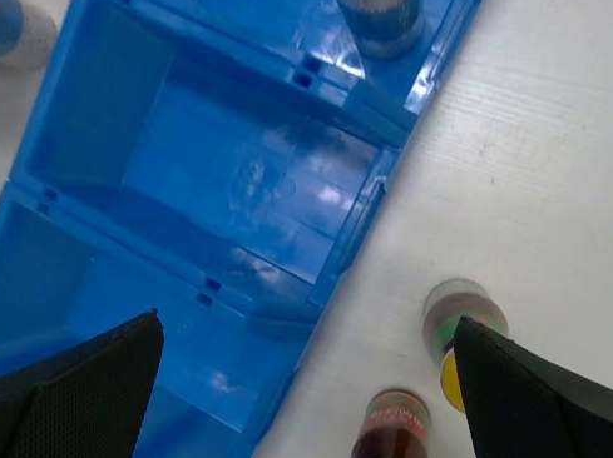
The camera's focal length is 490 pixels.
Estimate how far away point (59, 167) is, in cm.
36.9
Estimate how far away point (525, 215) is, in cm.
38.3
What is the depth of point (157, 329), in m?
0.15
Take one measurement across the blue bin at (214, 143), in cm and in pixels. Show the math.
Real size: about 24.8 cm
Edges: (41, 92), (359, 247)
Size in the image = sqrt((359 - 41)^2 + (247 - 92)^2) = 354 px
